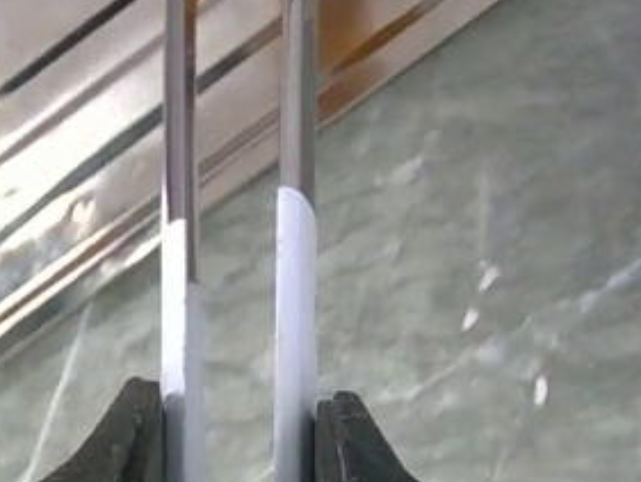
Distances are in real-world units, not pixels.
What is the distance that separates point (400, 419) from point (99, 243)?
12.1 centimetres

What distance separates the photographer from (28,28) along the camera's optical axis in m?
0.366

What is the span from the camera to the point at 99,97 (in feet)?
1.170

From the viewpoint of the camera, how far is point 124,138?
13.86 inches

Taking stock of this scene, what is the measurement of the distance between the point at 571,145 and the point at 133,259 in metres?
0.152

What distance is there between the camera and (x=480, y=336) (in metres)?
0.321

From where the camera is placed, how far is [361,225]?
0.334 m

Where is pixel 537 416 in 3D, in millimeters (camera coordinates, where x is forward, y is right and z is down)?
(314, 68, 56)

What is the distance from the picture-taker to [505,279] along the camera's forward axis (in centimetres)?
32.3

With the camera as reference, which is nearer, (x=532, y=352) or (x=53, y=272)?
(x=532, y=352)

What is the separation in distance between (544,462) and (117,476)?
23.2 centimetres

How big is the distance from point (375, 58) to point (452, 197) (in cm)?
5.4

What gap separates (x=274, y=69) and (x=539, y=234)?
4.18 inches

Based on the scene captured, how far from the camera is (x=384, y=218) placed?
1.093 feet

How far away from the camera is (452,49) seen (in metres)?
0.340

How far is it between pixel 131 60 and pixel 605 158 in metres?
0.168

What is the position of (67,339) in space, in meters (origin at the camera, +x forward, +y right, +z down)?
(0.343, -0.089, 0.035)

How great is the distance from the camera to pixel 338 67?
34.1 centimetres

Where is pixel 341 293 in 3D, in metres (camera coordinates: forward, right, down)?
(0.331, 0.006, 0.018)
